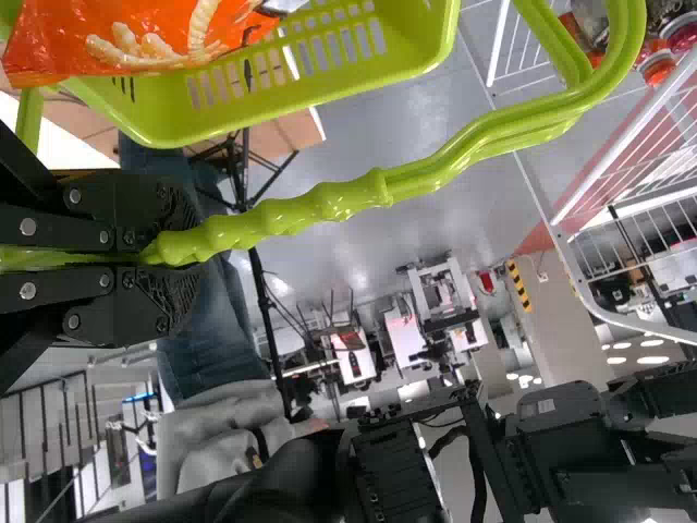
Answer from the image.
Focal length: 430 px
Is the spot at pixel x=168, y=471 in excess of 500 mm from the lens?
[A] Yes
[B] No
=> A
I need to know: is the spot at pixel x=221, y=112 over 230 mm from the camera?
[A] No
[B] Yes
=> B
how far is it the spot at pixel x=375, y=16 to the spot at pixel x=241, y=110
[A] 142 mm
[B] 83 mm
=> A
